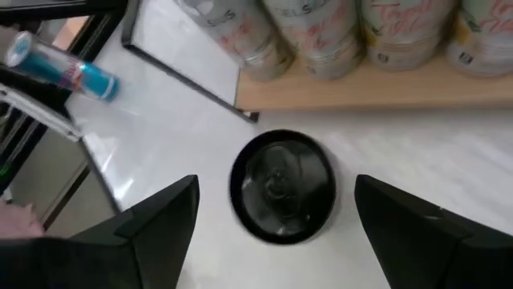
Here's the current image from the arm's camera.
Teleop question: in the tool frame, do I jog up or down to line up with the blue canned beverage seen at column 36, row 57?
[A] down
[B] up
B

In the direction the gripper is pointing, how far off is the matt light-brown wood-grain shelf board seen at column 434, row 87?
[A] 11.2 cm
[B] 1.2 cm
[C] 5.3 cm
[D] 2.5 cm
A

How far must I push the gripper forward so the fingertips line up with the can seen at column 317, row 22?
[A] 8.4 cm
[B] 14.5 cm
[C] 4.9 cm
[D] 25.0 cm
A

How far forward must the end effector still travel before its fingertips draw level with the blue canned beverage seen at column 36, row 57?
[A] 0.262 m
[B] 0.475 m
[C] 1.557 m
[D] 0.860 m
A

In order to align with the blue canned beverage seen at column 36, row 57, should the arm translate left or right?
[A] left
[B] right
A

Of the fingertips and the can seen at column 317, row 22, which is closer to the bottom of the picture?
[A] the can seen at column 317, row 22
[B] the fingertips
B

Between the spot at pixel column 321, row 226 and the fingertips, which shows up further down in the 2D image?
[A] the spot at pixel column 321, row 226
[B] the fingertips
A

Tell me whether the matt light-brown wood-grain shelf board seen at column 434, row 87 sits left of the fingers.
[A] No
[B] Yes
A

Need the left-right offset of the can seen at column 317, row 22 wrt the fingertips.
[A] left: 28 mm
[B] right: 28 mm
B

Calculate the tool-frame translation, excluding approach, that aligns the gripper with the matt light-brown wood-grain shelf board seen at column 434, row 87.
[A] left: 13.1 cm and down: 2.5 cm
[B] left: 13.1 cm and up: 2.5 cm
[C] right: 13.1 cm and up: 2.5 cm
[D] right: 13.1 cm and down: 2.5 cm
C

